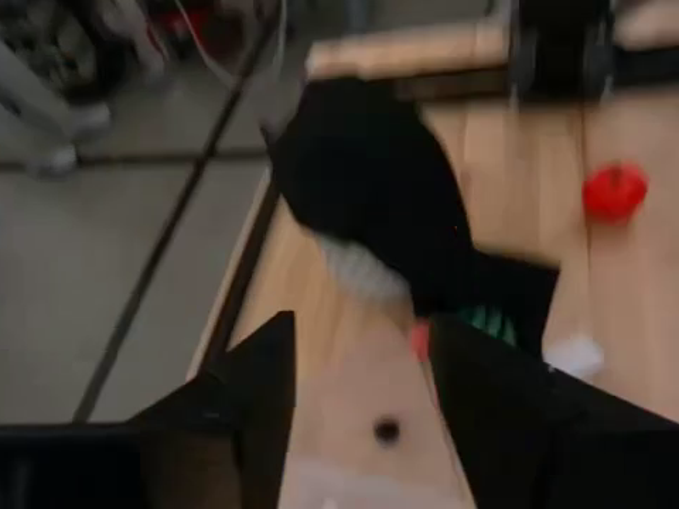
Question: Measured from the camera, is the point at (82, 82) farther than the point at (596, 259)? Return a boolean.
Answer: true

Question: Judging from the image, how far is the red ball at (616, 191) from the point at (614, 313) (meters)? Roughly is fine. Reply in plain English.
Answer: It comes to 0.12 m.

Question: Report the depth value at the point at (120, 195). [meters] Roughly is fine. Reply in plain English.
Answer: I'd say 2.25 m.

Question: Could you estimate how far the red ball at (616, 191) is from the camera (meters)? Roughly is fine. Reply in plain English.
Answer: It's about 0.47 m away.

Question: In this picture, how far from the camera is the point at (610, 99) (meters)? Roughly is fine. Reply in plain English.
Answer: Roughly 0.60 m from the viewpoint.

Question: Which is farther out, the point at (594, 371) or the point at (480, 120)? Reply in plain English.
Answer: The point at (480, 120) is more distant.

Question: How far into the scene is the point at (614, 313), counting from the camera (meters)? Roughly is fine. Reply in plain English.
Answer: Roughly 0.45 m.

